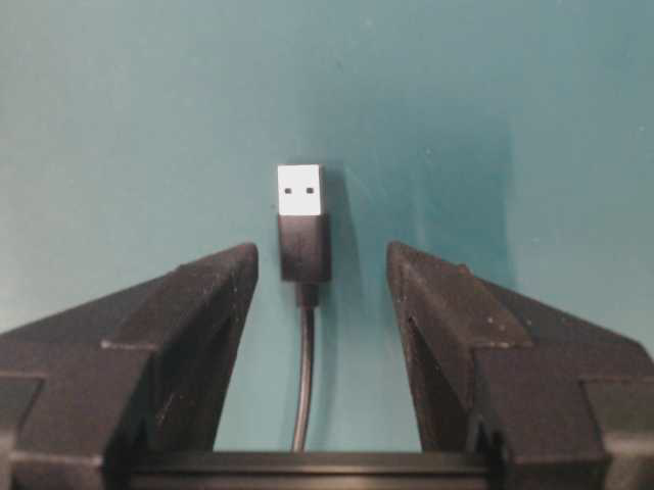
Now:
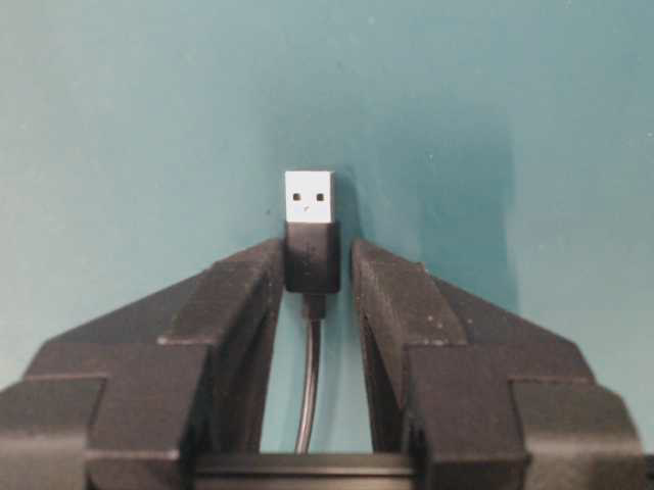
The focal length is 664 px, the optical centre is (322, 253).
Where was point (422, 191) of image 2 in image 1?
[419, 186]
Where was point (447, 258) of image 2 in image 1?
[444, 250]
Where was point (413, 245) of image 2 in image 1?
[411, 238]
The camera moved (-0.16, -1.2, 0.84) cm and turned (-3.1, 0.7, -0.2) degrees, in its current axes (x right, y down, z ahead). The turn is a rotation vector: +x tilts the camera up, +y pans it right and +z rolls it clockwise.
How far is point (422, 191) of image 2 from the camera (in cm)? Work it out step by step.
Match in image 1: (419, 186)
Lens distortion: small
Without the rotation = (419, 186) rotated by (3.1, -0.7, 0.2) degrees = (412, 150)
Parallax in y = 150 − 191 = -41 px
Pixels from centre = 150 − 253 = -103 px
Depth = (focal length × move down − pixels from centre × move ahead) ÷ parallax = (664 × (-1.2) − (-103) × 0.84) ÷ (-41) = (-796.8 − (-86.52)) ÷ (-41) = -710.28 ÷ (-41) = 17.3 cm
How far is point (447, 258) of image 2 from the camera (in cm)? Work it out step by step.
Match in image 1: (444, 250)
Lens distortion: small
Without the rotation = (444, 250) rotated by (3.1, -0.7, 0.2) degrees = (436, 214)
Parallax in y = 214 − 258 = -44 px
Pixels from centre = 214 − 253 = -39 px
Depth = (focal length × move down − pixels from centre × move ahead) ÷ parallax = (664 × (-1.2) − (-39) × 0.84) ÷ (-44) = (-796.8 − (-32.76)) ÷ (-44) = -764.04 ÷ (-44) = 17.4 cm
